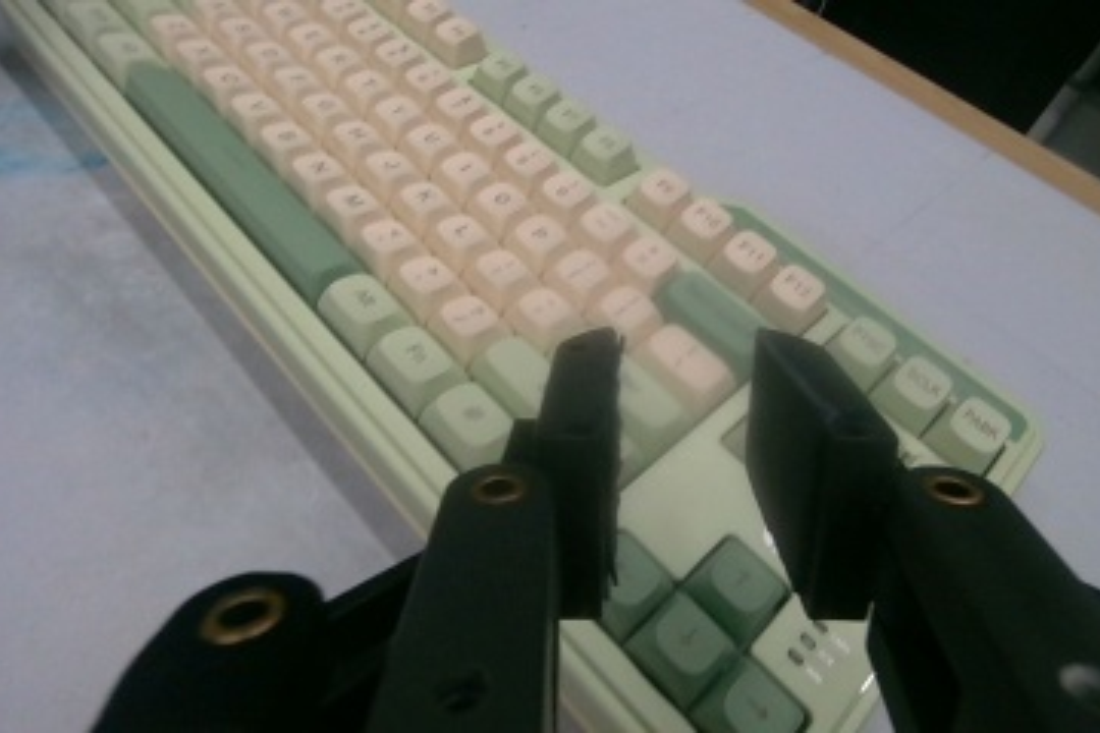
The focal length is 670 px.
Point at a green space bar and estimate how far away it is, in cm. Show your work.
Position in the image: (279, 221)
Edge pixels: (215, 197), (258, 159)
Span in pixels = √((258 - 215)² + (197 - 159)²) = 57 px
Actual span ≈ 1.7 cm
Distance = focal length × actual span / span in pixels = 670 × 1.7 / 57 = 20.0 cm
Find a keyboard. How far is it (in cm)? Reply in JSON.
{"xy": [423, 218], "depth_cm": 20.1}
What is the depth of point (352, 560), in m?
0.16
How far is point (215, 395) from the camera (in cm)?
18.2
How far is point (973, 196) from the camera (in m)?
0.34
